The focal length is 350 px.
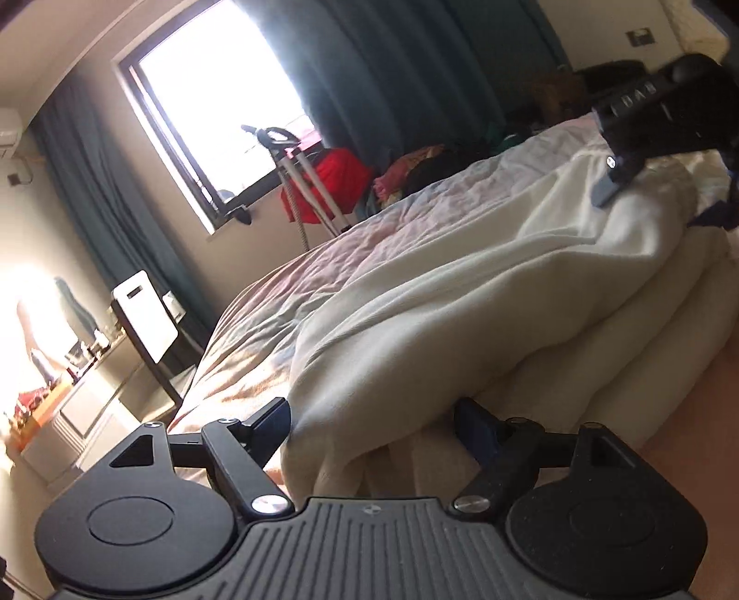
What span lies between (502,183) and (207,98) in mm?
1814

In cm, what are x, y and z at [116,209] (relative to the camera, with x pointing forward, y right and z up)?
(145.5, -144.6, 62.7)

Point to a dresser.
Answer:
[69,397]

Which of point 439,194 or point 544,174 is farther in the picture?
point 439,194

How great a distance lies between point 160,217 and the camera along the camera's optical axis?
64.01 inches

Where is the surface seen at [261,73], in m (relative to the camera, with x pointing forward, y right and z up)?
(1.450, -0.614, 1.354)

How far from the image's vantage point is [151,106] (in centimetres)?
141.6

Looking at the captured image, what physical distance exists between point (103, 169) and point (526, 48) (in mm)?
2505

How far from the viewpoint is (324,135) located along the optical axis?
1.48m

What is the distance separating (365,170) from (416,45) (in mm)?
818

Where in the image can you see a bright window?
(217, 91)

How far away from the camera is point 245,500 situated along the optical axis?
6.2 cm

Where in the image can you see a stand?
(321, 187)

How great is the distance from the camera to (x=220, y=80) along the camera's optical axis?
1439 millimetres

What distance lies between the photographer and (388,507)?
0.06 metres

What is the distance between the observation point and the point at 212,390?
42.3 cm

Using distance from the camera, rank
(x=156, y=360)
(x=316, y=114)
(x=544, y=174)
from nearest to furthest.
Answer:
(x=544, y=174), (x=156, y=360), (x=316, y=114)

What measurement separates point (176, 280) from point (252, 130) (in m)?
1.05

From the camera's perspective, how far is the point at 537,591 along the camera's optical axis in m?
0.04

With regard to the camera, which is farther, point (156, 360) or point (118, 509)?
point (156, 360)
